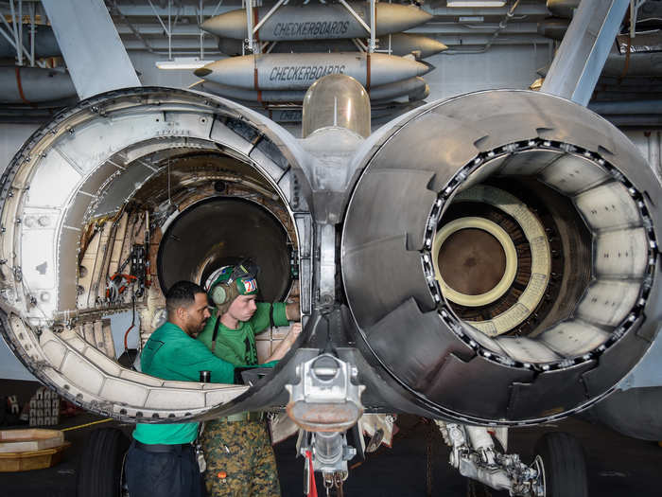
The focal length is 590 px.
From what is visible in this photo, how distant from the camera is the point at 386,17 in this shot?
27.9ft

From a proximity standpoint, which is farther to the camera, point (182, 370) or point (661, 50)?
point (661, 50)

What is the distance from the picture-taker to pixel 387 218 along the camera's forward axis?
1.89 meters

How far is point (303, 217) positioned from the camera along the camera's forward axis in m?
2.56

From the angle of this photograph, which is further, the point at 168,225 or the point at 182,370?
the point at 168,225

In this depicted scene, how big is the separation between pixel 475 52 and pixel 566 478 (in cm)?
872

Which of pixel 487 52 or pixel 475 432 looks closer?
pixel 475 432

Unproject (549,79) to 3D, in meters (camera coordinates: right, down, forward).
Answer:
(1.21, -0.94, 3.28)

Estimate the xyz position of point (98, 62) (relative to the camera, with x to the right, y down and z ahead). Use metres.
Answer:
(-1.27, -1.01, 3.23)

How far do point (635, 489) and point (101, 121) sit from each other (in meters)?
5.36

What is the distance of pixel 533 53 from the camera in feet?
35.3

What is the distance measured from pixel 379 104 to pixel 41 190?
7237 millimetres

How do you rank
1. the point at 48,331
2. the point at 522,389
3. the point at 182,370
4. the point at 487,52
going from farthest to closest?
the point at 487,52
the point at 182,370
the point at 48,331
the point at 522,389

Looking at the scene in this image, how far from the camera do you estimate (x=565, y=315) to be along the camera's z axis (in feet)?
6.86

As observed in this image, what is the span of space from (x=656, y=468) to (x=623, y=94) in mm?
5513

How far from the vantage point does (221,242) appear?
540 cm

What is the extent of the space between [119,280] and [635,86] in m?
8.22

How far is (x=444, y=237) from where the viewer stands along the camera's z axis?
231 centimetres

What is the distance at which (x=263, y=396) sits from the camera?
216cm

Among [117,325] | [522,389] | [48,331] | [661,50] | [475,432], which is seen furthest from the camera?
[661,50]

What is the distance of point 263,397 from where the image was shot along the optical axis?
217 centimetres

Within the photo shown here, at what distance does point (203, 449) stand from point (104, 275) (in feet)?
4.07

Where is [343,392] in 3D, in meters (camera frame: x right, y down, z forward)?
(0.04, 0.45, 1.83)
